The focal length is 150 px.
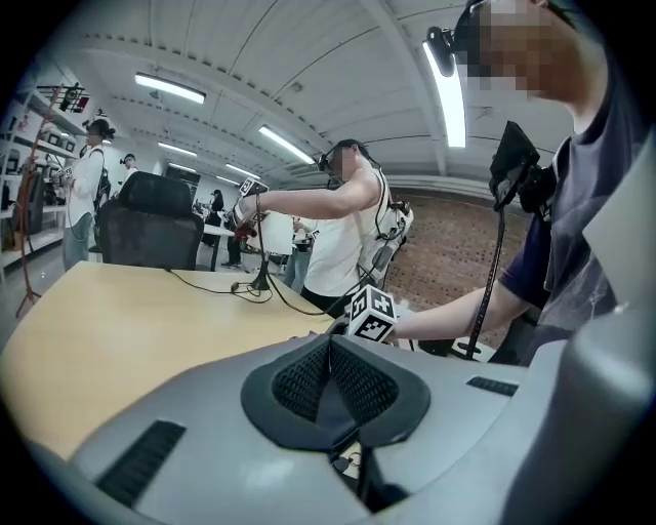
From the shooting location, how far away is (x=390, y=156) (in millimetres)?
2471

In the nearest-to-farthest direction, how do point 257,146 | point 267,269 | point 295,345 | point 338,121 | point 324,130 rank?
point 295,345 → point 267,269 → point 338,121 → point 324,130 → point 257,146

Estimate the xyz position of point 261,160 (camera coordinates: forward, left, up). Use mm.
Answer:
(3915, 1974, 2977)

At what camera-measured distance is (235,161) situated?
13.500 feet

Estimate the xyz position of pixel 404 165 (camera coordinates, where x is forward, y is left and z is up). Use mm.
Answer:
(2579, -1484, 1867)

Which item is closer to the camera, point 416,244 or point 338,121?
point 338,121

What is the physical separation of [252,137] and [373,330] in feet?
14.338

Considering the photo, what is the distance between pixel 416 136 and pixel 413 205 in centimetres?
122.4

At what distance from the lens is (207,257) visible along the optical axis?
278.0 cm

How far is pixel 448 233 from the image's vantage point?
2.206 meters

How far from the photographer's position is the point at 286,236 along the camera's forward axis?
694 mm

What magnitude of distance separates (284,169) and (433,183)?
385.3 centimetres

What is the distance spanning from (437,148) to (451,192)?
93.4 centimetres

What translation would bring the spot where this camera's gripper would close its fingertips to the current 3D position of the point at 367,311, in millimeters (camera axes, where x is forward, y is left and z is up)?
(135, -56, -30)

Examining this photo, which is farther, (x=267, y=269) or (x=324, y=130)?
(x=324, y=130)

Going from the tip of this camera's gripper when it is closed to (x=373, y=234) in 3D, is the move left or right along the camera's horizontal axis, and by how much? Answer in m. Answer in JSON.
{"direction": "right", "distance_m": 0.207}

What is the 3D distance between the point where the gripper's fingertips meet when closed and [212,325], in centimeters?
43.3

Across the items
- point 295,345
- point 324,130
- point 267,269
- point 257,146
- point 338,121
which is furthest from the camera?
point 257,146

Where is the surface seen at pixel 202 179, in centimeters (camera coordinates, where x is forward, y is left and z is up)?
(429.1, 454.4, 291.8)

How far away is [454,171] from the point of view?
2058 mm

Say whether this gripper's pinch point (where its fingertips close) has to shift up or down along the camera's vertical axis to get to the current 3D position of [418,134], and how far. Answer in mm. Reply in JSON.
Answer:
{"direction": "up", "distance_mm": 1884}

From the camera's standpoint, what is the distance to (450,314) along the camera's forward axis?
274 mm

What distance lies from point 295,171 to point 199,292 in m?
4.456

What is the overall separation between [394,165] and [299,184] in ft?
9.757

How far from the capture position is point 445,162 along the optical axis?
184.3 cm

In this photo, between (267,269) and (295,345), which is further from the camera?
(267,269)

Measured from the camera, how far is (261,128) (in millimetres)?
1931
